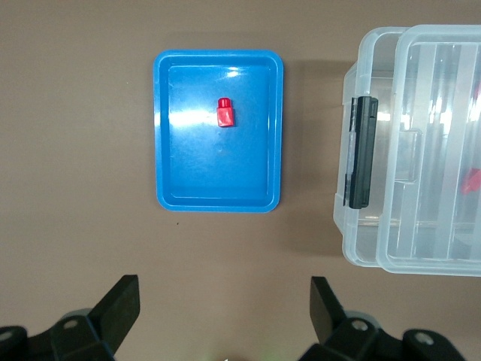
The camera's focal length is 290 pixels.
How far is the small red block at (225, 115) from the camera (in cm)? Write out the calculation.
Actual size: about 5.8 cm
Edge pixels: (224, 97), (226, 126)
Size in pixels = sqrt((226 - 224)^2 + (126 - 97)^2) = 29 px
Depth = focal length * actual size / size in pixels = 290 * 5.8 / 29 = 58.0 cm
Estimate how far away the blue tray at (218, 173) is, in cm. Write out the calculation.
Actual size: about 33.1 cm
Edge pixels: (218, 50), (218, 211)
Size in pixels = 211 - 50 = 161 px
Depth = focal length * actual size / size in pixels = 290 * 33.1 / 161 = 59.6 cm
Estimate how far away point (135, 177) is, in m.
0.651
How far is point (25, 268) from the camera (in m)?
0.689
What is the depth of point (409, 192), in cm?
47.4
